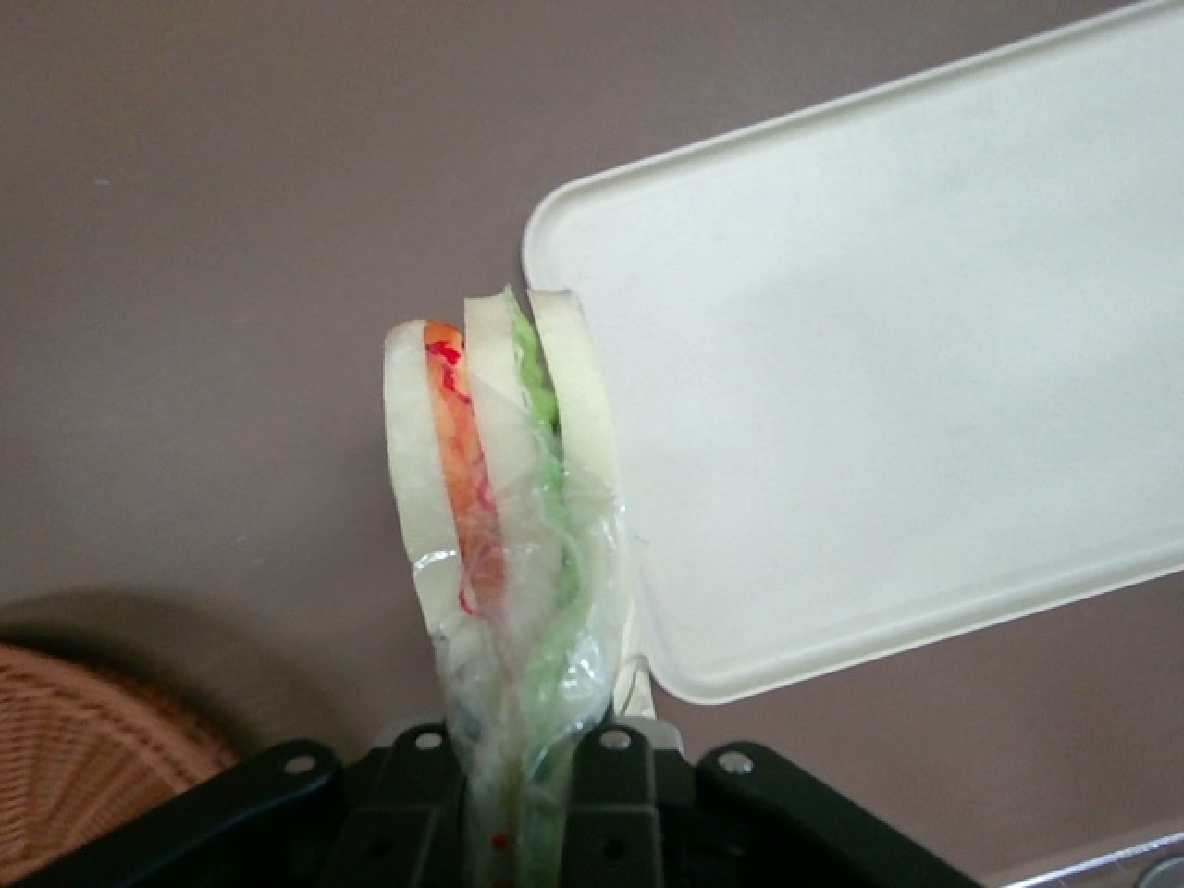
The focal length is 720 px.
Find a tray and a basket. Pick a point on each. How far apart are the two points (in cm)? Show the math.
Tray: at (888, 354), depth ≈ 35.0 cm
Basket: at (74, 748), depth ≈ 36.4 cm
Offset in the image plane ≈ 45.4 cm
Depth offset = 36.4 − 35.0 = 1.4 cm
Distance = √(offset in the image plane² + depth offset²) = √(45.4² + 1.4²) = 45.4 cm
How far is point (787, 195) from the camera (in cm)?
33.9
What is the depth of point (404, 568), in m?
0.367
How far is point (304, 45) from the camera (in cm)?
33.1
